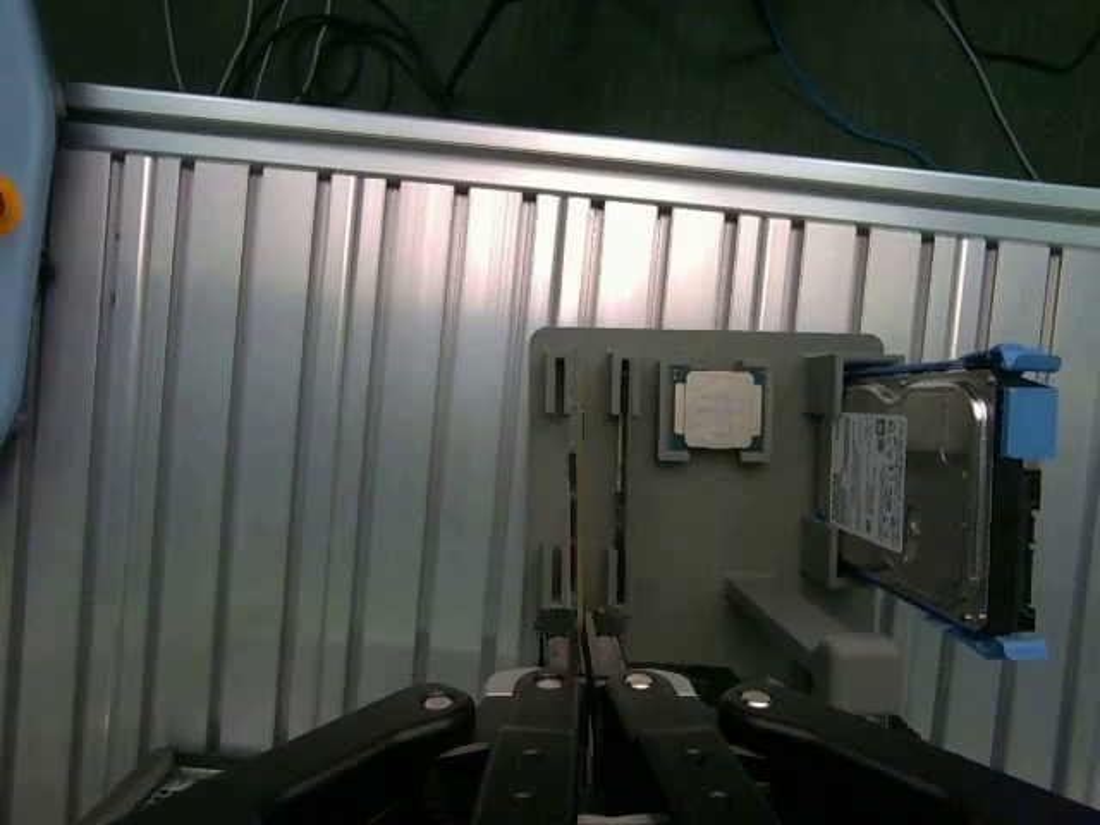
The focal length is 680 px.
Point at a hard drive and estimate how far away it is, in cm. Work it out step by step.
Position in the image: (934, 502)
Edge pixels: (927, 611), (946, 371)
Size in pixels = √((946 − 927)² + (611 − 371)²) = 241 px
Real size ≈ 10.1 cm
Depth = focal length × real size ÷ size in pixels = 680 × 10.1 ÷ 241 = 28.5 cm
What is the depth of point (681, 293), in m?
0.40
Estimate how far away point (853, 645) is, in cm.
26.2
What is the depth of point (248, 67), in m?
1.20
